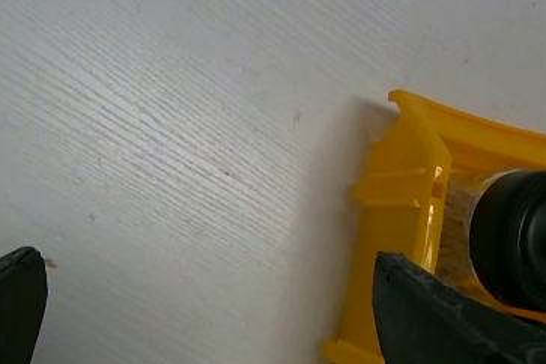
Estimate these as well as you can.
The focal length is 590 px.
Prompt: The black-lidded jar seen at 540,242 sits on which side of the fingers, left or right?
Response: Right.

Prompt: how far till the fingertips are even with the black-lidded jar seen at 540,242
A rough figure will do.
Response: 6 cm.

